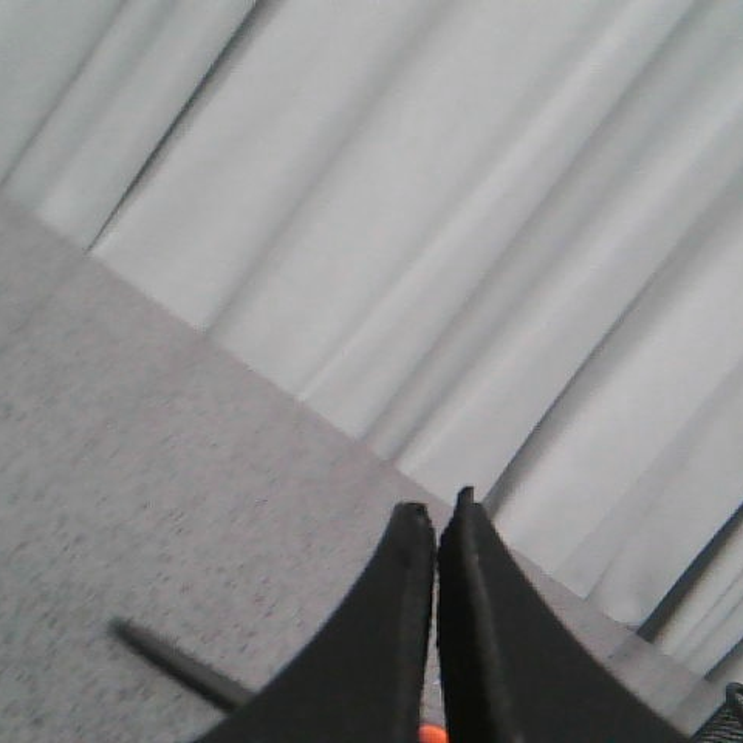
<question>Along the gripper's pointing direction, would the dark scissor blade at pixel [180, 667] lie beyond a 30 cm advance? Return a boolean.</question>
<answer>False</answer>
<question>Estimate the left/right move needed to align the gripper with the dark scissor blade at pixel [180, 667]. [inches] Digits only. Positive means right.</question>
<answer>-3.8</answer>
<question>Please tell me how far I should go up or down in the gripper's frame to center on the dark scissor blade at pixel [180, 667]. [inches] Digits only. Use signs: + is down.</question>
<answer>5.8</answer>
